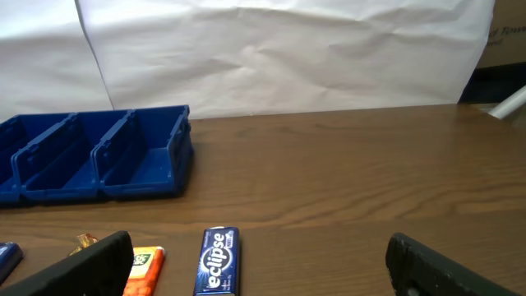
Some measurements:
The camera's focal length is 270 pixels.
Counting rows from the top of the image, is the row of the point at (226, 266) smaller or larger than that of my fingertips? larger
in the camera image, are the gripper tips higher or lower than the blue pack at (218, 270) higher
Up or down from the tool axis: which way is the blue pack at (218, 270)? down
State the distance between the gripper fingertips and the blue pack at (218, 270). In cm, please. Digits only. 17.8
